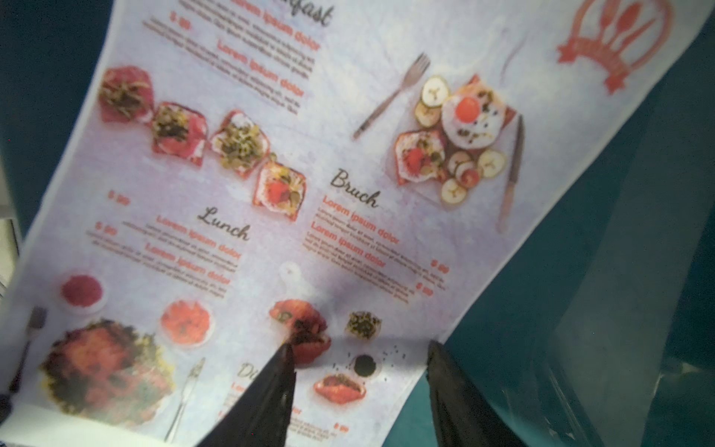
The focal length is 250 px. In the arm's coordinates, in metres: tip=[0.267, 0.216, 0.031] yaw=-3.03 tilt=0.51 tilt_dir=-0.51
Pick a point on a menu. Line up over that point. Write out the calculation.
Menu: pixel (318, 160)
Going straight down, the gripper lands at: (360, 360)
Error right in the picture ≈ -0.008 m
Error up in the picture ≈ 0.069 m
Picture right, in the arm's axes = (cos(yaw), sin(yaw)) = (cos(-3.03), sin(-3.03)) = (-0.994, -0.111)
Picture up, in the arm's axes = (-sin(yaw), cos(yaw)) = (0.111, -0.994)
Move = error right × picture right + error up × picture up = -0.008 × (-0.994, -0.111) + 0.069 × (0.111, -0.994) = (0.016, -0.068) m
New position = tip + move = (0.267, 0.216) + (0.016, -0.068) = (0.283, 0.148) m
Distance to move = √(0.016² + (-0.068)²) = 0.070 m
Lined up before the move (within 0.02 m)? 0.070 ≥ 0.02, so no
